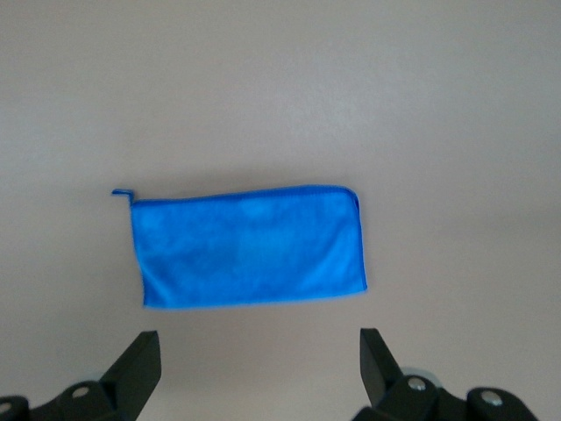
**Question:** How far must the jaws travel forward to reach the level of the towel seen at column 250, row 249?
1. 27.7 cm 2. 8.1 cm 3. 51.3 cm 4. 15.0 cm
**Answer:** 1.

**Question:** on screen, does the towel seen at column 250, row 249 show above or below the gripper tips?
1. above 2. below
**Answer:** 1.

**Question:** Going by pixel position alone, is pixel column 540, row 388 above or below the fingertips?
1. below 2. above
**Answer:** 1.

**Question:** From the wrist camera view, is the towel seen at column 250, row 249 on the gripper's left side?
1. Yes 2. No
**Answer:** 1.

